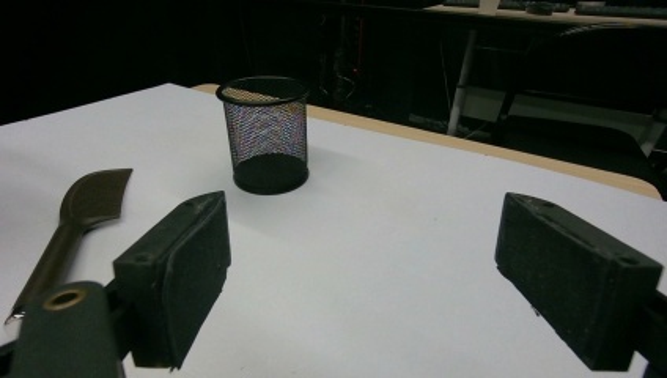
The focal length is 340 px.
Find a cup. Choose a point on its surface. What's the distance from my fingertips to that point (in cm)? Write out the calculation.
Where the fingertips would meet: pixel (359, 208), depth ≈ 11.2 cm
Cup: pixel (265, 134), depth ≈ 31.4 cm
Ahead = object depth - fingertip depth = 31.4 - 11.2 = 20.2 cm
Right of the fingertips ≈ -7.1 cm
Down from the fingertips ≈ -5.6 cm
Distance = √(ahead² + right² + down²) = √(20.2² + (-7.1)² + (-5.6)²) = 22.1 cm
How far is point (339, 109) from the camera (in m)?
2.021
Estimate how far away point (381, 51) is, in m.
1.901
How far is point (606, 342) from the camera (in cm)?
6.4
